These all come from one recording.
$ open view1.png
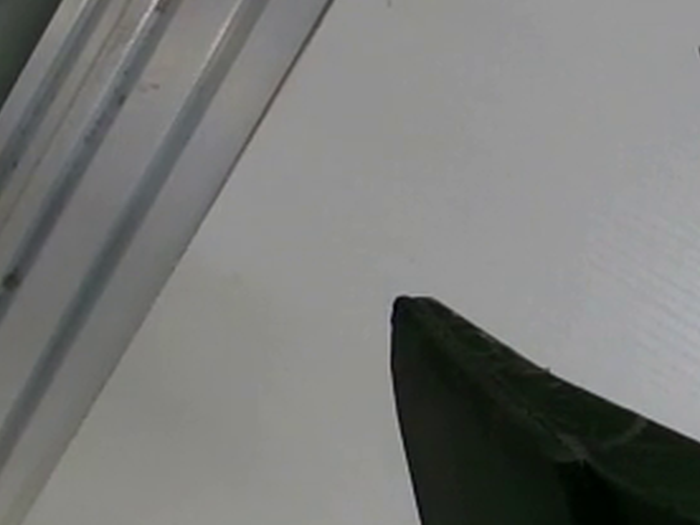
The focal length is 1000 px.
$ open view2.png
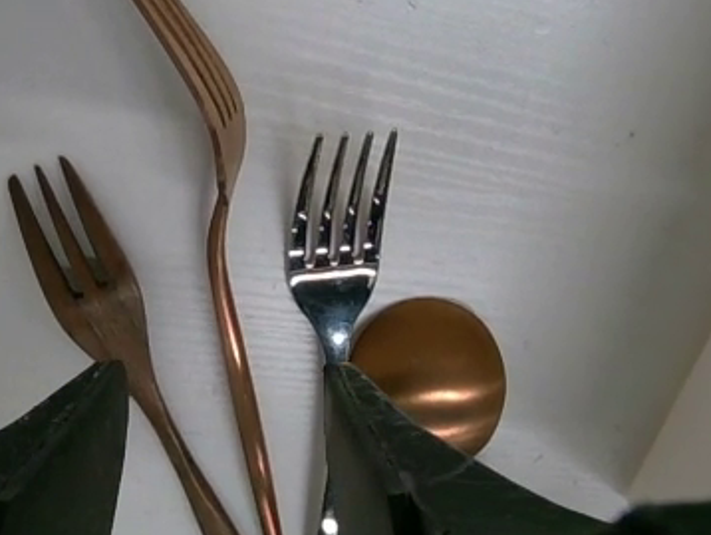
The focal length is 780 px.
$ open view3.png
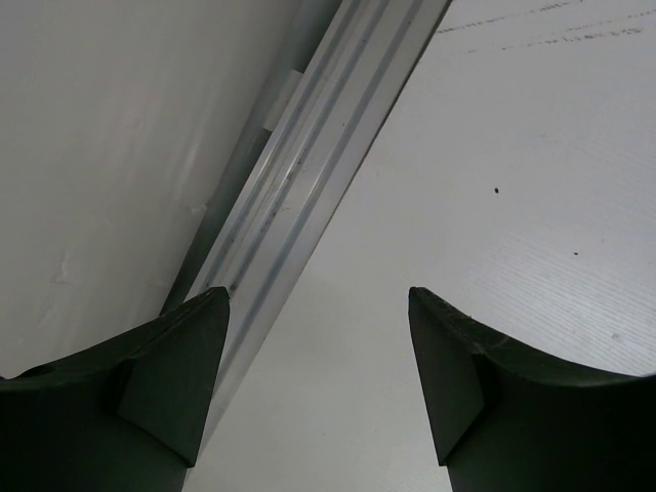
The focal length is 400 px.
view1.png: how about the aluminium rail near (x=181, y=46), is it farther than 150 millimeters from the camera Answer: Yes.
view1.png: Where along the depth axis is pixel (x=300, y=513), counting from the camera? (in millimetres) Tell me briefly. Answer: Somewhere near 344 millimeters.
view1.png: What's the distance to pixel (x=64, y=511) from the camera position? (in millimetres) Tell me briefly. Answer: The camera is 353 millimeters from pixel (x=64, y=511).
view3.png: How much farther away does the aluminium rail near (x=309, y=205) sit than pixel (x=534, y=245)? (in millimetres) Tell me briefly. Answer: I'd say 55 millimeters.
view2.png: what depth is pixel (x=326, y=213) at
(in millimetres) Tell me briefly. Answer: The camera is 213 millimeters from pixel (x=326, y=213).
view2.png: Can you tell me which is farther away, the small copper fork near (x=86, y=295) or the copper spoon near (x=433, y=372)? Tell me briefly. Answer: The copper spoon, I'd say.
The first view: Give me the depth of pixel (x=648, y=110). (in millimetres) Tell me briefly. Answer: Looks like 339 millimeters.
